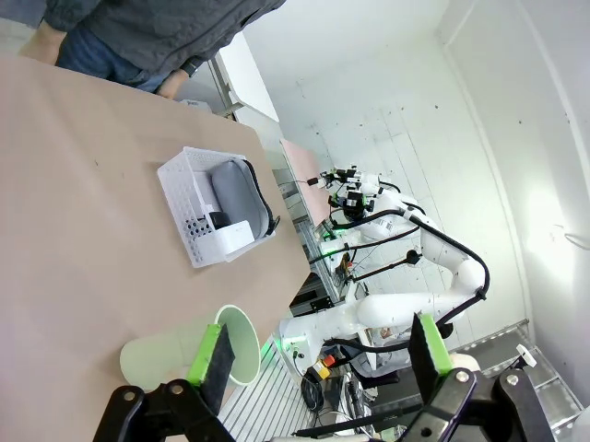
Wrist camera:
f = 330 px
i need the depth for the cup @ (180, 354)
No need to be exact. It's roughly 31 cm from the lens.
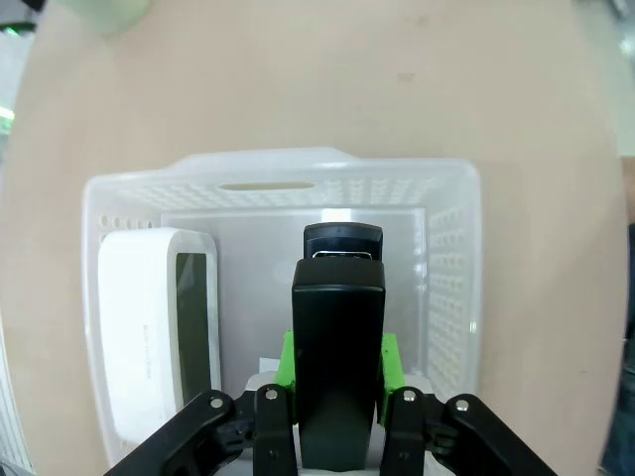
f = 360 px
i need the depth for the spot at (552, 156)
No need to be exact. It's roughly 23 cm from the lens.
